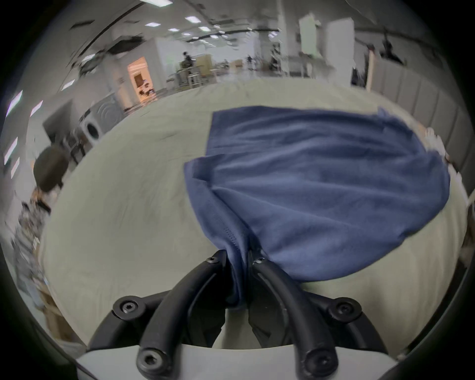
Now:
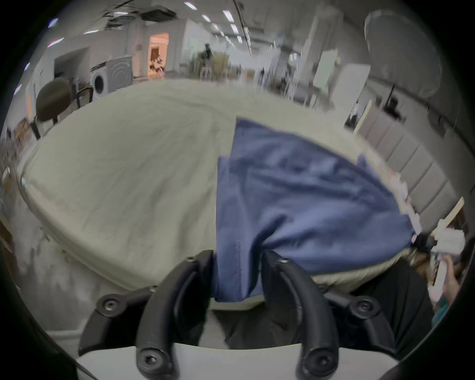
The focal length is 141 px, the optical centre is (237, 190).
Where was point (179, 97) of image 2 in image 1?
[143, 146]
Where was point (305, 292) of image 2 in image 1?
on the gripper
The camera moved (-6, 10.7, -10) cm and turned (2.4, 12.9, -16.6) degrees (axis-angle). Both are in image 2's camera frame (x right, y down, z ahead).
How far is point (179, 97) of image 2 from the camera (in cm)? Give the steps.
In image 1: (143, 146)
Lens distortion: too large to triangulate
Depth by eye ≈ 30.8 cm
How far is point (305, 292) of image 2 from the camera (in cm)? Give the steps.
In image 1: it moves with the camera, so can't triangulate
Depth by eye ≈ 5.7 cm
